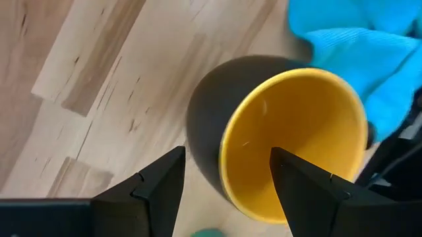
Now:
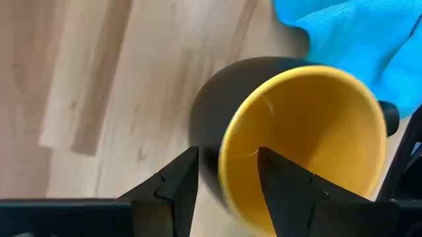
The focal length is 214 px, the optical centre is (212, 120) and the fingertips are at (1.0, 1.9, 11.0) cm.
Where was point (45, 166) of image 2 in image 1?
[31, 114]
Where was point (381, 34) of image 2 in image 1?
[374, 63]
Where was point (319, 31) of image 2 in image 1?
[323, 47]
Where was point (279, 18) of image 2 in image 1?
[290, 27]
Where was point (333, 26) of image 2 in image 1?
[336, 45]
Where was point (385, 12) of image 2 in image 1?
[381, 45]
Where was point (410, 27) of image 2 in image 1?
[398, 63]
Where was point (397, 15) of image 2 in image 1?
[391, 51]
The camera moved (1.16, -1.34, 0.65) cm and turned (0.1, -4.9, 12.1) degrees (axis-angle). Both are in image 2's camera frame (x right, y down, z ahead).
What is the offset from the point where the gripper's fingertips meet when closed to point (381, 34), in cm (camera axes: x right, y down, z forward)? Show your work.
Match in image 1: (374, 63)
Lens distortion: small
Without the rotation = (374, 63) rotated by (-0.1, 4.9, -12.1) degrees = (387, 22)
Shift in y = 22 - 34 = -12 px
Pixels from centre = 22 - 120 = -98 px
Depth = (focal length × move down - pixels from centre × move ahead) / shift = (214 × (-1.34) - (-98) × 0.65) / (-12) = (-286.76 - (-63.7)) / (-12) = -223.06 / (-12) = 18.6 cm
Right of the camera ≈ 14.9 cm
Down from the camera ≈ -7.6 cm
Offset = (right, down, depth) - fingertips = (14.9, -7.6, 18.6) - (1.0, 1.9, 11.0) = (13.9, -9.5, 7.6) cm
Would closing now pinch that exact spot? no
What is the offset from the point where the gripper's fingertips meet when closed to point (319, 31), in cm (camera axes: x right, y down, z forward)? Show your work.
Match in image 1: (323, 47)
Lens distortion: small
Without the rotation = (323, 47) rotated by (-0.1, 4.9, -12.1) degrees = (328, 19)
Shift in y = 19 - 31 = -12 px
Pixels from centre = 19 - 120 = -101 px
Depth = (focal length × move down - pixels from centre × move ahead) / shift = (214 × (-1.34) - (-101) × 0.65) / (-12) = (-286.76 - (-65.65)) / (-12) = -221.11 / (-12) = 18.4 cm
Right of the camera = (x - centre x) × depth / focal length = (319 - 212) × 18.4 / 214 = 9.2 cm
Down from the camera = (y - centre y) × depth / focal length = (31 - 120) × 18.4 / 214 = -7.7 cm
Offset = (right, down, depth) - fingertips = (9.2, -7.7, 18.4) - (1.0, 1.9, 11.0) = (8.2, -9.6, 7.4) cm
Would closing now pinch that exact spot? no
